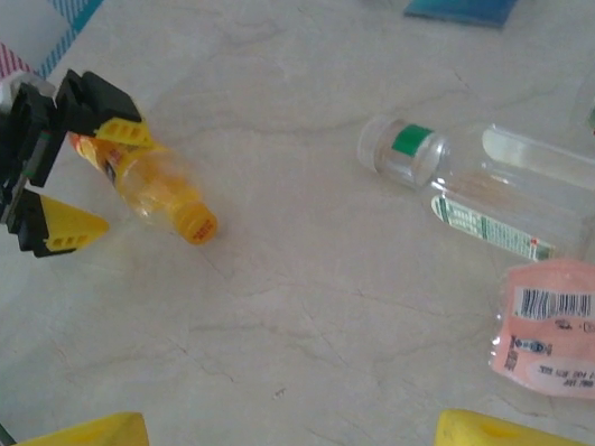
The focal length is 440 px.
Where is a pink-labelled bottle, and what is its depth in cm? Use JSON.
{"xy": [574, 345], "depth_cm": 20.1}
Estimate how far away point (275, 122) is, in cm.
40.2
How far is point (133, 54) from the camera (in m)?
0.528
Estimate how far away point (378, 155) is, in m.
0.307
